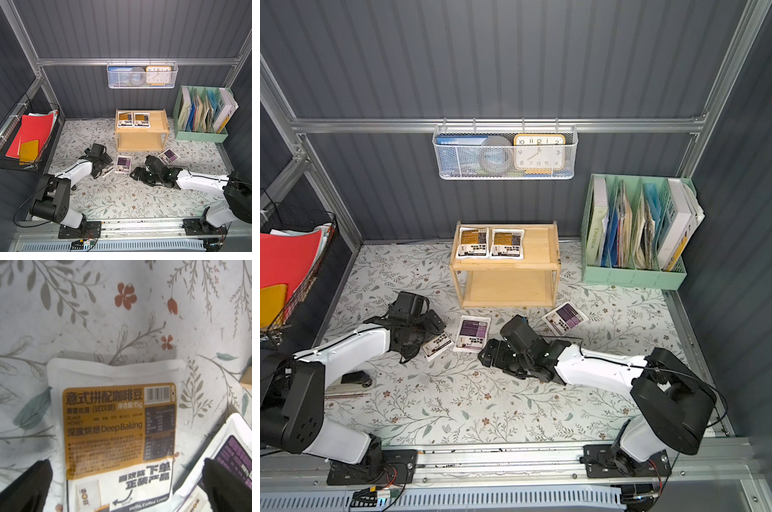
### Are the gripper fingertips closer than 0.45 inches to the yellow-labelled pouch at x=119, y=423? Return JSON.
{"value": false}

